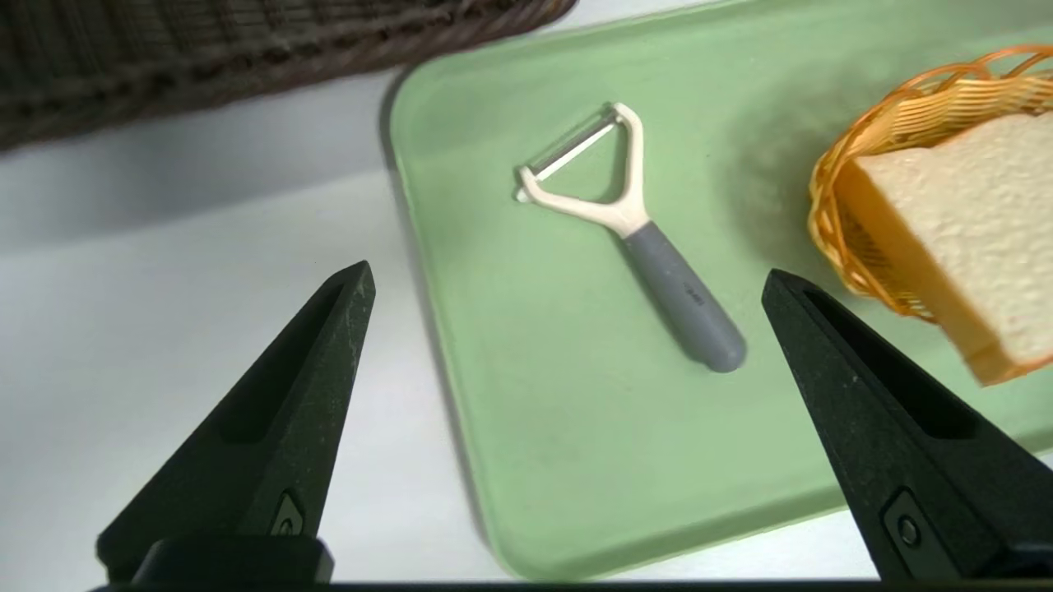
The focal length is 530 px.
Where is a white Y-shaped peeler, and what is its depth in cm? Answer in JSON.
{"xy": [711, 335], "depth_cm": 25.6}
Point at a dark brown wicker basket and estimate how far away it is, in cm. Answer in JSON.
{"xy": [217, 58], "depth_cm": 16.1}
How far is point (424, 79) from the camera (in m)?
0.26
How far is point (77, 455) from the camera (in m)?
0.26
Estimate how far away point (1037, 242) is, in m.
0.21
